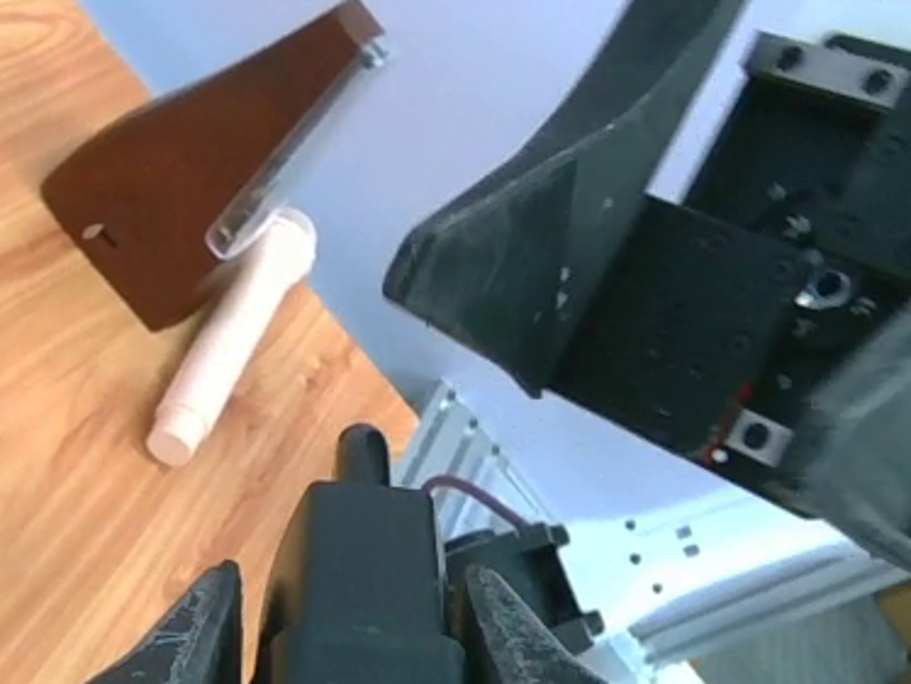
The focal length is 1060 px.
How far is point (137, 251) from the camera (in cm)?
59.2
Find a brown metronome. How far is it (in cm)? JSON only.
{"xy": [159, 195], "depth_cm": 57.3}
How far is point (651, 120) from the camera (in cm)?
21.4
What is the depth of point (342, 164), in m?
0.782
